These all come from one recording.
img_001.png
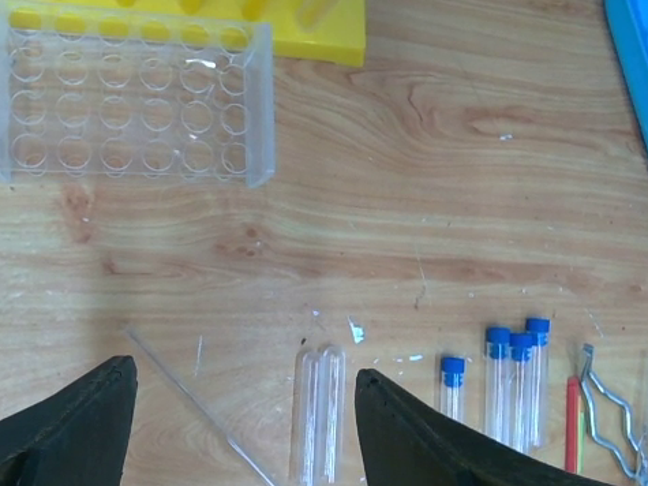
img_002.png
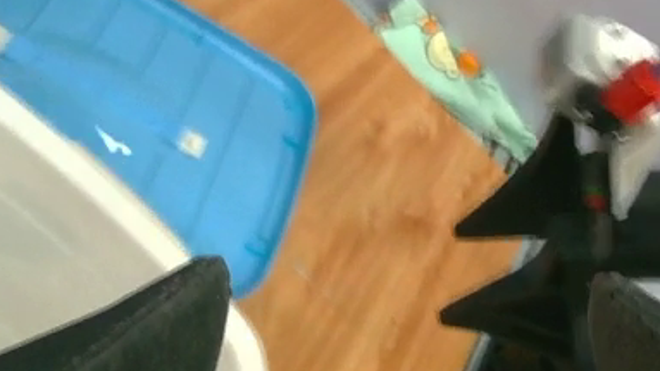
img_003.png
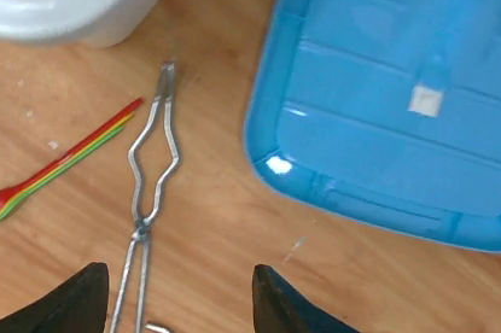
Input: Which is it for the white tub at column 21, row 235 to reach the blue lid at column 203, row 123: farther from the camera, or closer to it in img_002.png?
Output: farther
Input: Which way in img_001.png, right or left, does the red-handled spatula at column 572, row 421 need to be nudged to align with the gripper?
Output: left
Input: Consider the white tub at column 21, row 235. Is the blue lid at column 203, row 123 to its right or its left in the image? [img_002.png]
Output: right
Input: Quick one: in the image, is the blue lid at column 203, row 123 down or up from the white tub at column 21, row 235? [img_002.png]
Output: up
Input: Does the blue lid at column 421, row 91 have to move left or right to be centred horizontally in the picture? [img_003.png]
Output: left
